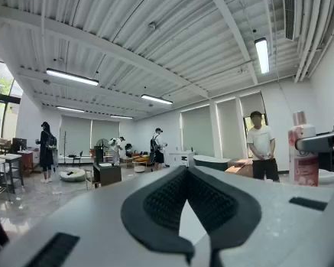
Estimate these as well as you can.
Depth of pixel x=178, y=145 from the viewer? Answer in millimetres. 4770 mm
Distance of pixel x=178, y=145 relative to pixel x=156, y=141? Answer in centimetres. 112.7 cm
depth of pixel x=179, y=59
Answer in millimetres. 1960 mm
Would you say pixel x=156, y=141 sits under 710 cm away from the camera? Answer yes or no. Yes
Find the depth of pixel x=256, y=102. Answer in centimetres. 279.7 cm
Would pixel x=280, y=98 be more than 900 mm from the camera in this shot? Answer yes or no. Yes
